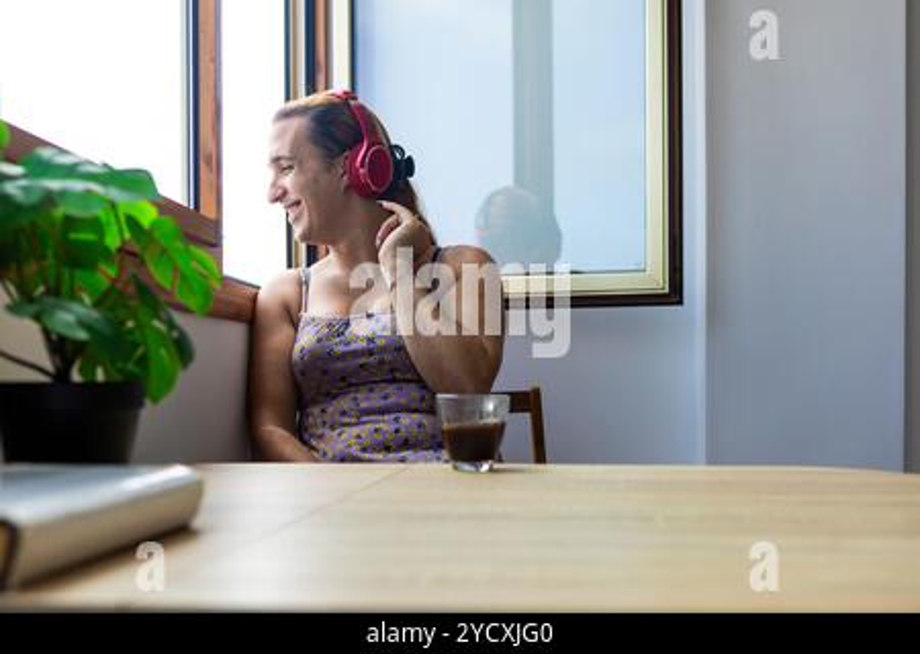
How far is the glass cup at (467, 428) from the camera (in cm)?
104.8
